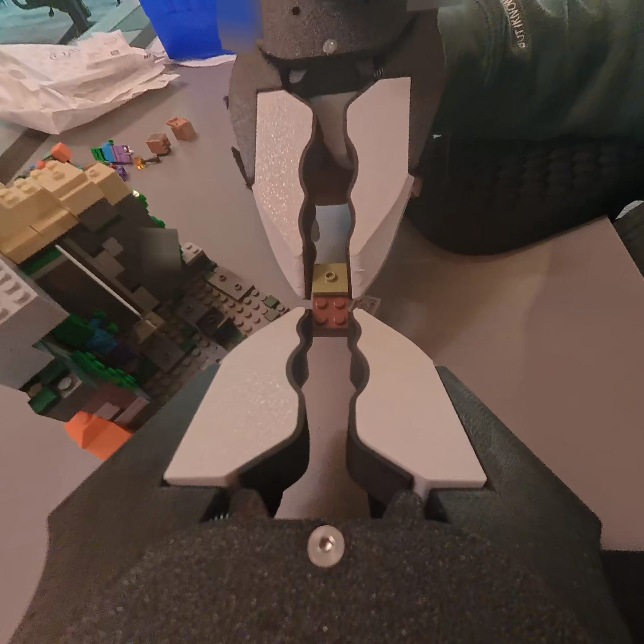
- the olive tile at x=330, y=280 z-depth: 14.0 cm
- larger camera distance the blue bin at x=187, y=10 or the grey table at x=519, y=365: the blue bin
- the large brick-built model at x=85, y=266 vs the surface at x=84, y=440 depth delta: 2.8 cm
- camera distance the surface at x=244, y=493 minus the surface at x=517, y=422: -9.4 cm
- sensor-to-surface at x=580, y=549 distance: 5.0 cm
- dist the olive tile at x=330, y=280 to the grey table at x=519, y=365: 12.0 cm
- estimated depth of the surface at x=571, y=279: 19.3 cm
